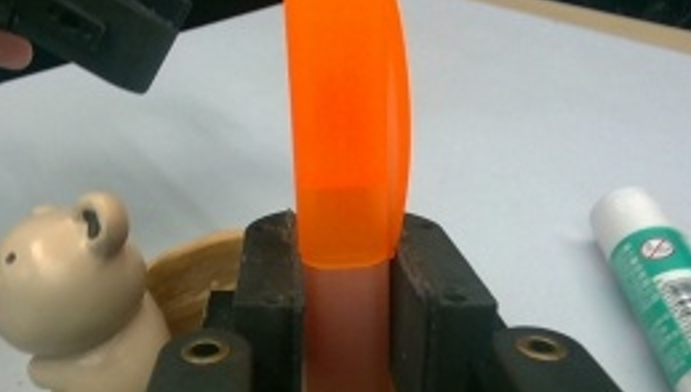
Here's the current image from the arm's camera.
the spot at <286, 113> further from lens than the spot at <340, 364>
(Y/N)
Y.
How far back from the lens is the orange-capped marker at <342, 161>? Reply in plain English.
Depth: 0.082 metres.
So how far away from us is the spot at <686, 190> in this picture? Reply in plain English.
Roughly 0.271 metres.
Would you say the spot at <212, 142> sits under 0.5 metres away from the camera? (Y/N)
Y.
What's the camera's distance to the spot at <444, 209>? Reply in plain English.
Estimated at 0.264 metres.
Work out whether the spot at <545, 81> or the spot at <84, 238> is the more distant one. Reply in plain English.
The spot at <545, 81> is the farther one.
